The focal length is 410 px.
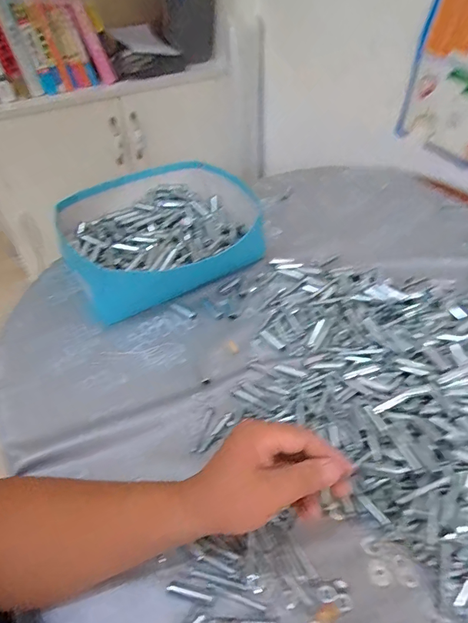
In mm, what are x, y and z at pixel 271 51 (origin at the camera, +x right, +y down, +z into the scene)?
(108, -761, 1203)

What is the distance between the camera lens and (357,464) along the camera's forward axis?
42.3 centimetres

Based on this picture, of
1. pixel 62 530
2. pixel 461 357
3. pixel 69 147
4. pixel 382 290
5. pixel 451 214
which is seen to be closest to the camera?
pixel 62 530

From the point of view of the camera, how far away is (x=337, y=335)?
1.779ft

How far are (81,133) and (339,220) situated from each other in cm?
80.9

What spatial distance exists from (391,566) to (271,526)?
110 mm

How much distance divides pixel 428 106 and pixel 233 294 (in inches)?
22.94

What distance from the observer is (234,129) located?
130.4 cm

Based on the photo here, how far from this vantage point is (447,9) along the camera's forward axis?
73.5cm

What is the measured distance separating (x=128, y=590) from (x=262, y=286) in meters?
0.412

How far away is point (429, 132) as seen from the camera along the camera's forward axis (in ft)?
2.751

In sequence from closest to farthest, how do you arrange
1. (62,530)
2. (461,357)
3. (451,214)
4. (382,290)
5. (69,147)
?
(62,530), (461,357), (382,290), (451,214), (69,147)

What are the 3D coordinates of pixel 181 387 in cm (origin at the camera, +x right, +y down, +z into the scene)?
(-6.5, 9.4, 50.0)

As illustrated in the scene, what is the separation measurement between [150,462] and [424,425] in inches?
11.59

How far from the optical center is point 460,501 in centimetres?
38.1

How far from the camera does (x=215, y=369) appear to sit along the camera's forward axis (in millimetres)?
522

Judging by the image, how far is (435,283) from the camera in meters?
0.618

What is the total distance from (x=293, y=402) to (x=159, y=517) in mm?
204

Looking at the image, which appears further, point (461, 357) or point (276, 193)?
point (276, 193)

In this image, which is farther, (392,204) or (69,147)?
(69,147)

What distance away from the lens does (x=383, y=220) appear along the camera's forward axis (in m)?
0.740

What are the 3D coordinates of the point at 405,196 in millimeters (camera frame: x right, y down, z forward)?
(328, -220, 795)

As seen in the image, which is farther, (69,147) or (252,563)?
(69,147)
